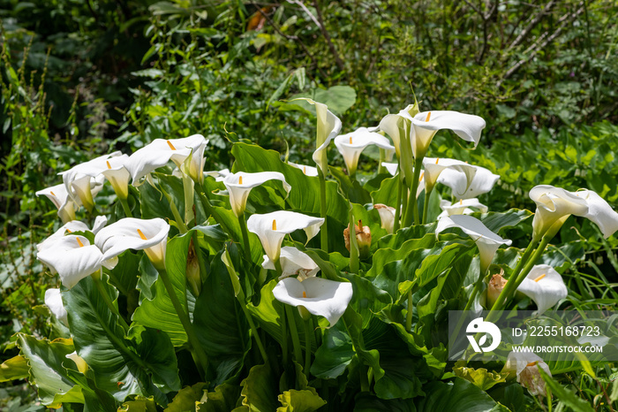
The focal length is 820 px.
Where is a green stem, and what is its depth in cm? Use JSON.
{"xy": [185, 323], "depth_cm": 143.0}
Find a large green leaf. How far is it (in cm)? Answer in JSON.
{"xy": [221, 324], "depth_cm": 151.5}
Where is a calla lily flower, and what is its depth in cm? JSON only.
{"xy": [165, 156], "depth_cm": 139.8}
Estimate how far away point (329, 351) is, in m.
1.397
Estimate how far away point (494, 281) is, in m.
1.512
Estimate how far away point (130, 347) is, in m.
1.513
